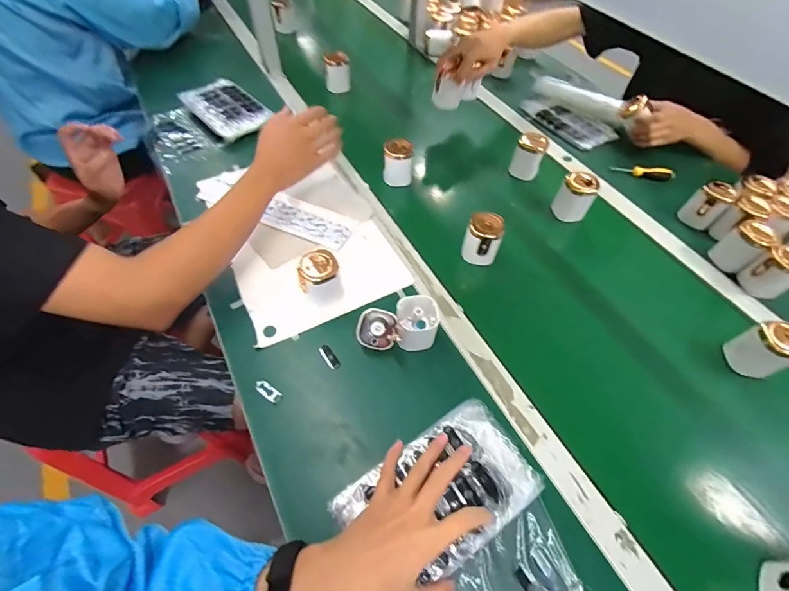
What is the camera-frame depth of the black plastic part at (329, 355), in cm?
53.1
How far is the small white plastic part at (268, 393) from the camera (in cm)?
49.4
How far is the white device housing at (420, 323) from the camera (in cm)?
52.8
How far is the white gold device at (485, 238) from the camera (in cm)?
62.0
